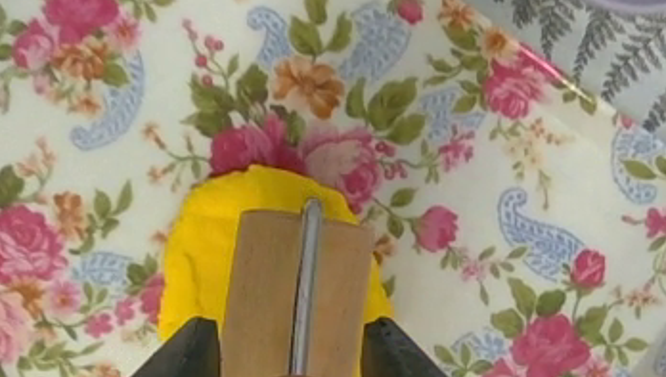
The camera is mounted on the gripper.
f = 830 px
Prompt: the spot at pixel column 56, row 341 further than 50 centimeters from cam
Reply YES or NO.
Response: NO

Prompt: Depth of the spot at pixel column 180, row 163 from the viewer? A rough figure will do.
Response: About 29 centimeters

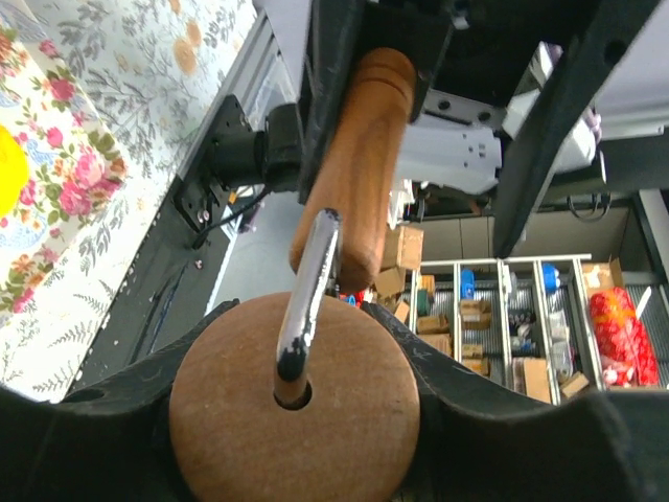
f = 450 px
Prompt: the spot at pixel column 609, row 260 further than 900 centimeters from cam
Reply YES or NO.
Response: NO

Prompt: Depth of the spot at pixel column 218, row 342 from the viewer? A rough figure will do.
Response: About 8 centimeters

